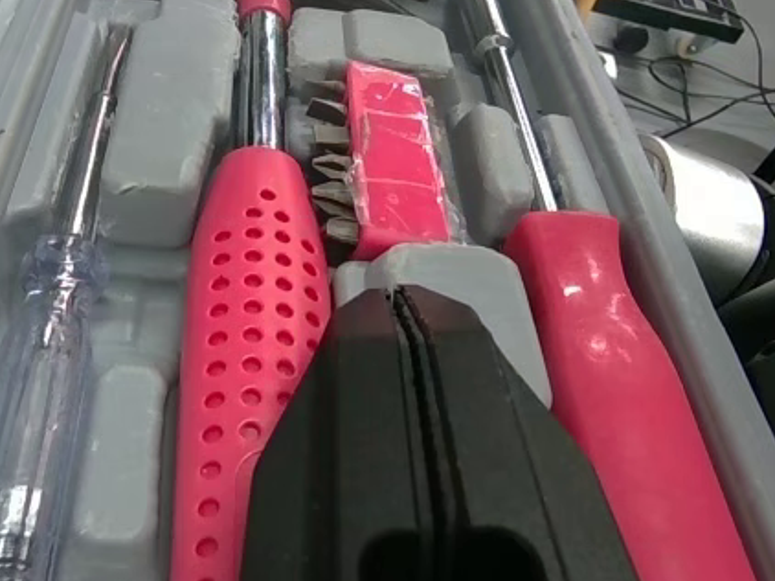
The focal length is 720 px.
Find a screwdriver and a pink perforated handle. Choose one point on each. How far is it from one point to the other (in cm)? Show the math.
Screwdriver: at (619, 396), depth ≈ 10.3 cm
Pink perforated handle: at (259, 298), depth ≈ 10.8 cm
Offset across the image ≈ 5.4 cm
Depth offset = 10.8 - 10.3 = 0.5 cm
Straight-line distance = sqrt(offset across the image^2 + depth offset^2) = sqrt(5.4^2 + 0.5^2) = 5.4 cm
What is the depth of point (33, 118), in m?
0.12
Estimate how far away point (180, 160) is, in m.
0.12
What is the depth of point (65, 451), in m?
0.09
